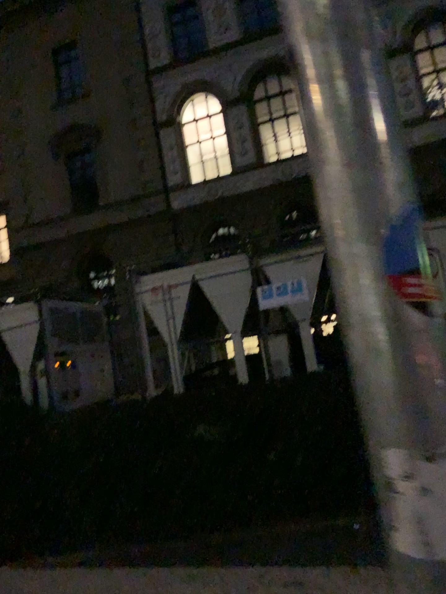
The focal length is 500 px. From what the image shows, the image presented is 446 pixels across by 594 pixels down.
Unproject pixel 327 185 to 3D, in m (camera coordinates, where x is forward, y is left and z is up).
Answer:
(0.38, -0.08, 0.08)

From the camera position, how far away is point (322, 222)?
0.40 m

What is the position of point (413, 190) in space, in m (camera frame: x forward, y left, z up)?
(0.37, -0.14, 0.08)

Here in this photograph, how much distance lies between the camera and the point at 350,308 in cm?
38

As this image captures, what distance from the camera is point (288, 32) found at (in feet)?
1.42

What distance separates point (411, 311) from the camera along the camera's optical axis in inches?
13.8

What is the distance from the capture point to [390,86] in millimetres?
379

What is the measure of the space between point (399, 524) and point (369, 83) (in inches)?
12.8

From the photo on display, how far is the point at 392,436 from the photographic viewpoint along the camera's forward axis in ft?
1.15

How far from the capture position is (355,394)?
0.39m

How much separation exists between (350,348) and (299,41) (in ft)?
0.83

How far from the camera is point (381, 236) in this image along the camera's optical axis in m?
0.36

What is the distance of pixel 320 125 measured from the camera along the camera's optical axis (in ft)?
1.26

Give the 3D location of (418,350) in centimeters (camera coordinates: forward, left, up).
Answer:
(34, -14, -4)
